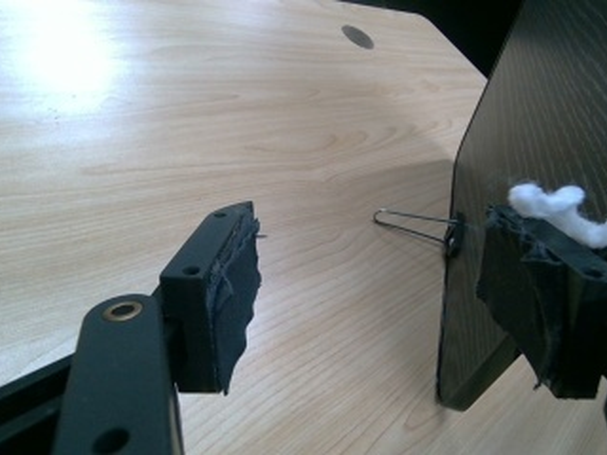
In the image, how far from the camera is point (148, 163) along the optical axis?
10.80 inches

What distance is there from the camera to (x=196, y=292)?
0.239 feet

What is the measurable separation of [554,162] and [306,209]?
0.546 ft

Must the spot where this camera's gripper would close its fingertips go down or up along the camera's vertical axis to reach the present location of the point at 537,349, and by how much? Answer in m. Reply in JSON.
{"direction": "down", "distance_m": 0.018}

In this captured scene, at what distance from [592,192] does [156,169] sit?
0.244m

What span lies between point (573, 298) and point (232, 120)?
301 mm

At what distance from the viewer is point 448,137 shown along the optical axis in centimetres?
47.9

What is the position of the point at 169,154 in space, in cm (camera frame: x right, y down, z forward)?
(-9.1, -5.0, 28.6)

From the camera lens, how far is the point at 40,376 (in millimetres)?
64

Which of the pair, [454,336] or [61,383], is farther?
[454,336]

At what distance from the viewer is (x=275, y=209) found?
297mm

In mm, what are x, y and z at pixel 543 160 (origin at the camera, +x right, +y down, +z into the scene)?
(132, -37, 218)

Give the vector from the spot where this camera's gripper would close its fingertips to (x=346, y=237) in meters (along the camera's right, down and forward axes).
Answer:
(0.016, 0.001, 0.197)

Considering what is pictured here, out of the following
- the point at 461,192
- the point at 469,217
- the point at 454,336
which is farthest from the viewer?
the point at 461,192

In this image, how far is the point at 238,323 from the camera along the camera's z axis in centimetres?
8.8

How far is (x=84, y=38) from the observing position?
318 mm

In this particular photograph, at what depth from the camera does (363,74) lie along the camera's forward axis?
18.87 inches

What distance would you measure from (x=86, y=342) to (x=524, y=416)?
12.14 inches

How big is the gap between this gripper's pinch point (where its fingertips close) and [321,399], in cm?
14.6

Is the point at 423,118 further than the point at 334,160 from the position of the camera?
Yes

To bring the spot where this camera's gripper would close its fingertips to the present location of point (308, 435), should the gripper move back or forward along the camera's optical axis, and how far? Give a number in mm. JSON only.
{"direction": "forward", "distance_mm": 101}

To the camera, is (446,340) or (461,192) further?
(461,192)

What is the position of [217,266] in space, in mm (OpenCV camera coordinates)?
(-16, 7, 79)

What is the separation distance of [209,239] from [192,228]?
18.0 centimetres

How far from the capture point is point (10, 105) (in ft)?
0.843

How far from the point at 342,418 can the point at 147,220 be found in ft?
0.524

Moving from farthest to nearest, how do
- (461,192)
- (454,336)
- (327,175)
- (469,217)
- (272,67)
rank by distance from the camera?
(272,67) > (461,192) > (327,175) > (469,217) > (454,336)
